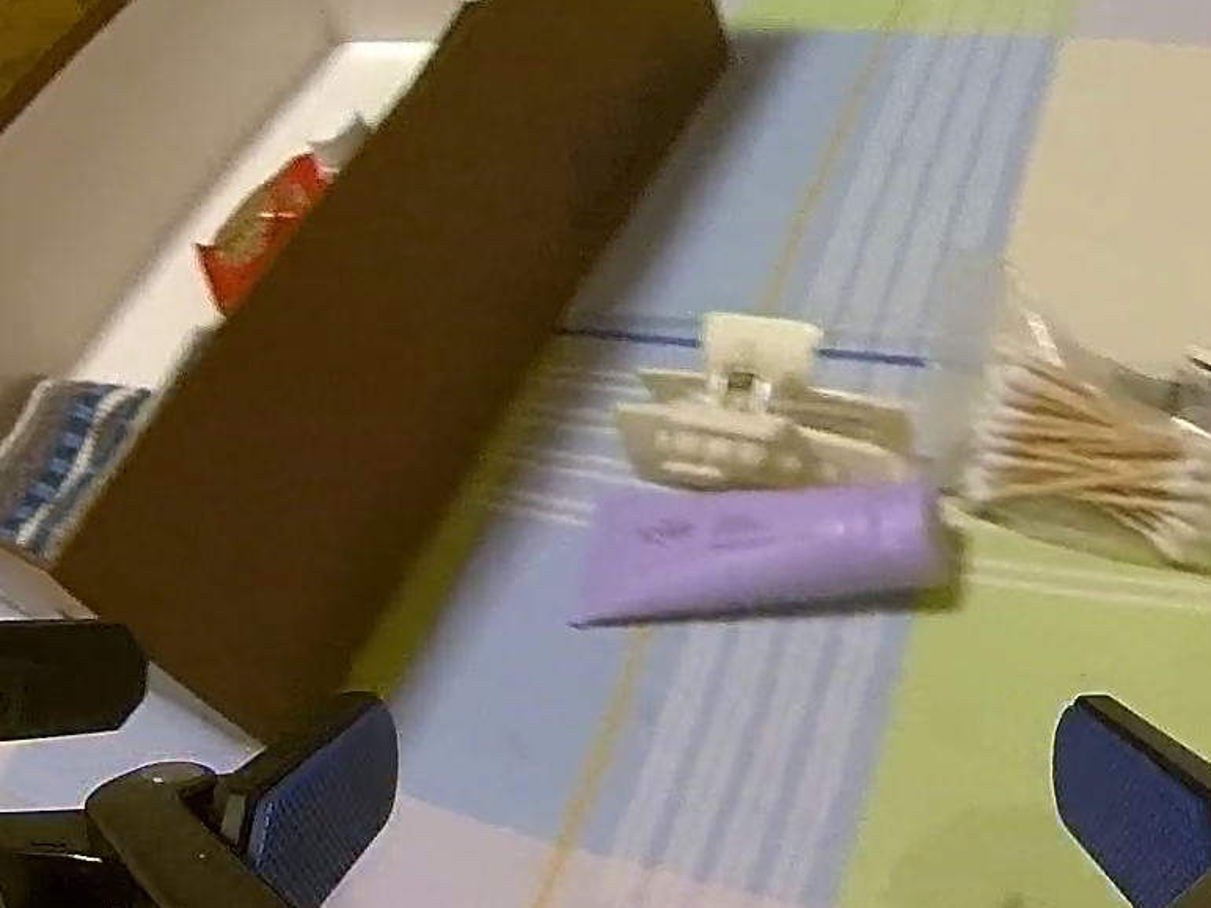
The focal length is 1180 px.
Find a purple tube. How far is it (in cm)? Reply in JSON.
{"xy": [663, 550], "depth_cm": 33.4}
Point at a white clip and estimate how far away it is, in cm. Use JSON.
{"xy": [742, 423], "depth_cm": 32.0}
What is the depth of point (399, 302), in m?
0.337
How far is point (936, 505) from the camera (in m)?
0.310
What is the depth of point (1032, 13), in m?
0.461
